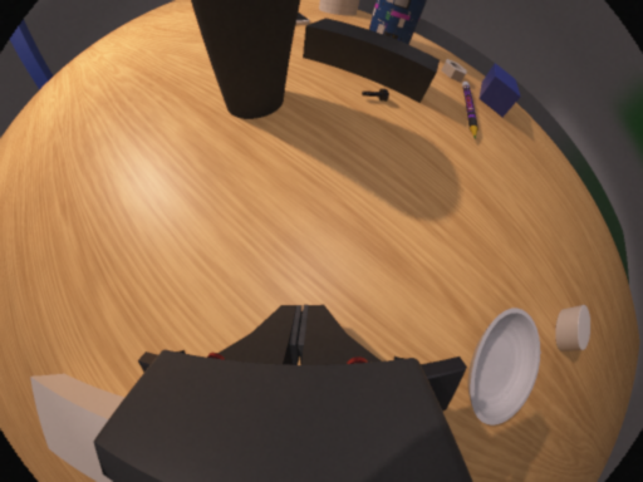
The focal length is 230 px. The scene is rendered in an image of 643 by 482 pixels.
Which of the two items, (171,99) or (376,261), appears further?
(171,99)

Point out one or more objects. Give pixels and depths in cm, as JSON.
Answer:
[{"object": "block", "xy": [371, 57], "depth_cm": 16.3}, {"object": "pen", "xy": [470, 108], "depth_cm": 18.7}, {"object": "nut", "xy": [453, 72], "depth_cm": 21.3}, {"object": "cylinder", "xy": [564, 328], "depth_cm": 11.3}, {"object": "bolt", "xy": [379, 96], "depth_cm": 16.9}, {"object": "bowl", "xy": [504, 367], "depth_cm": 10.6}]

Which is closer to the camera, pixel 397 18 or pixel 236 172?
pixel 236 172

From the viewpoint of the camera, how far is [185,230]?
0.385ft

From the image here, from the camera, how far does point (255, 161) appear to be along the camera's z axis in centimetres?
13.8

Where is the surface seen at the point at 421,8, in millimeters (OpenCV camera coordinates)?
(133, -311, 174)

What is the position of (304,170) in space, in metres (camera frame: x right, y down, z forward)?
(-0.011, -0.044, 0.139)

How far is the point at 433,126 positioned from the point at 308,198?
141 mm

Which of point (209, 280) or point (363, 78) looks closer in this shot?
point (209, 280)

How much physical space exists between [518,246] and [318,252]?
16.7cm

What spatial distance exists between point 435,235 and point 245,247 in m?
0.115

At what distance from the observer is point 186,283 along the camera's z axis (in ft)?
0.355

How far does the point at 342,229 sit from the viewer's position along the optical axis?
12.9 cm

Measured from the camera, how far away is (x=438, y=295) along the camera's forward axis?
123 mm

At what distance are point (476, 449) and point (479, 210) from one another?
0.182 m

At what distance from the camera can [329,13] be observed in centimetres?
26.9

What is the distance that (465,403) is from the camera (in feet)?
0.330

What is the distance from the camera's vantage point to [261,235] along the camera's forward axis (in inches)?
4.81
